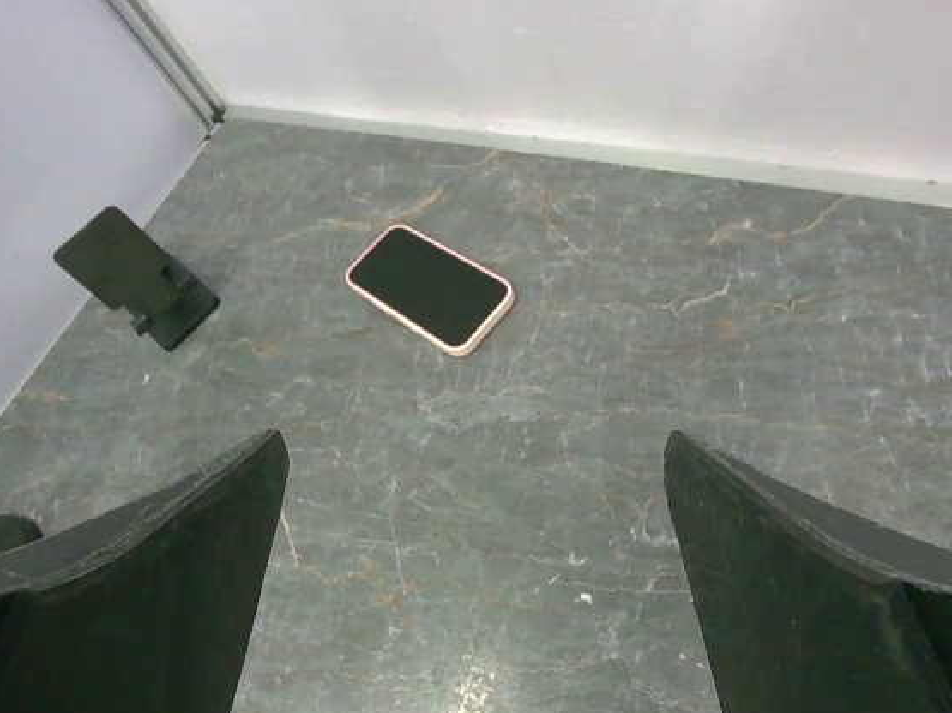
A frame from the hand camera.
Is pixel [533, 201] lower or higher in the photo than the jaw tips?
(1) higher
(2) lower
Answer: 1
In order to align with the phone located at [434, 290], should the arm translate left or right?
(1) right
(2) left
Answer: 2
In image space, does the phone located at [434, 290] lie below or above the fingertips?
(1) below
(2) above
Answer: 2
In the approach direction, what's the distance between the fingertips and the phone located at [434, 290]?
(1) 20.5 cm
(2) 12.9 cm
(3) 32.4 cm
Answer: 3
